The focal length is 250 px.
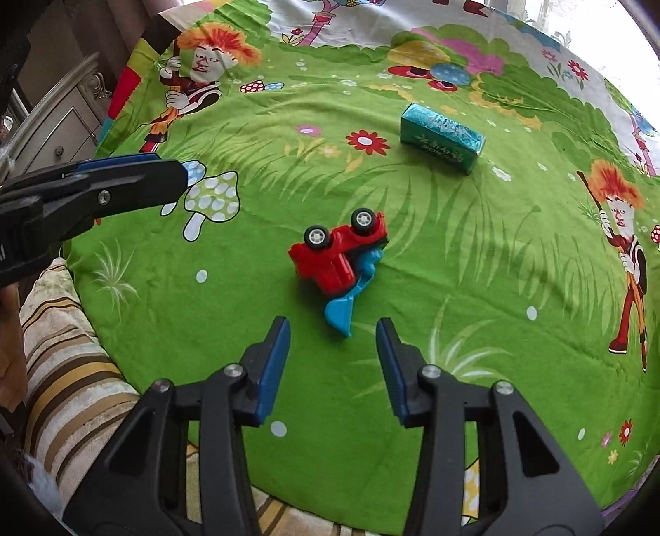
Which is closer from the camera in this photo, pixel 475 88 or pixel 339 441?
pixel 339 441

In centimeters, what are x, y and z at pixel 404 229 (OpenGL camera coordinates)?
(4.7, 1.8, -16.6)

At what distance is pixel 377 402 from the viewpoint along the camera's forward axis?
121mm

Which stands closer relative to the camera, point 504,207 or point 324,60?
point 504,207

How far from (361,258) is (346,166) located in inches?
3.75

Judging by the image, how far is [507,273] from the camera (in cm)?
14.6

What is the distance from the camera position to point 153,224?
0.178 meters

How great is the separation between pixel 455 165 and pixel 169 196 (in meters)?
0.202

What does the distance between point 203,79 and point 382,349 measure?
0.380 m

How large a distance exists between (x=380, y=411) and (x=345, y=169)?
0.564 ft

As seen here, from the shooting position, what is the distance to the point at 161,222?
0.179 metres

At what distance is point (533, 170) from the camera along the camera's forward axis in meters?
0.187

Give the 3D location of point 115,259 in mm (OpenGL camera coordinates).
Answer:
(-195, -3, -164)

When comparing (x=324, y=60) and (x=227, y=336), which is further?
(x=324, y=60)

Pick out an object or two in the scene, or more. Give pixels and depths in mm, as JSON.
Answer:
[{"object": "cartoon cloth", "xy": [474, 263], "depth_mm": 150}, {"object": "overturned toy truck", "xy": [338, 253], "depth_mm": 128}, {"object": "teal box", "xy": [441, 137], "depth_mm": 171}]

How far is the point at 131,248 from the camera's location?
0.169 meters

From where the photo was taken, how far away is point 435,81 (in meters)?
0.258

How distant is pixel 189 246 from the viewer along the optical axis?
0.170 m
